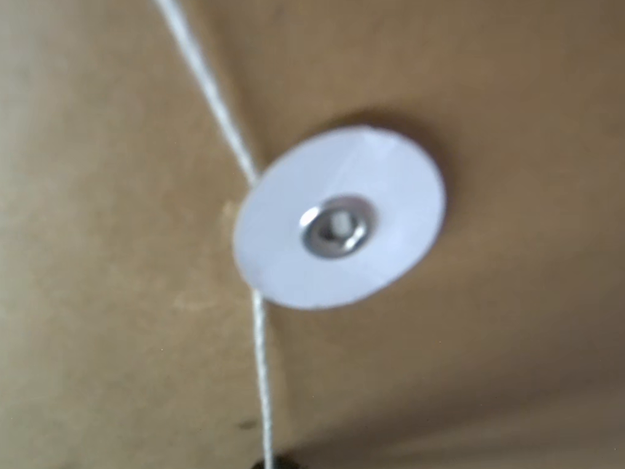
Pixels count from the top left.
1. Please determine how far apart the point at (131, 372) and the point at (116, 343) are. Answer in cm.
0.7 cm
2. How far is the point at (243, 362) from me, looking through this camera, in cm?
7.0 cm
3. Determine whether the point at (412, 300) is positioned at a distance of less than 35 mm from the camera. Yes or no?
No
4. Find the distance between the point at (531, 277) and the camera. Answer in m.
0.066 m
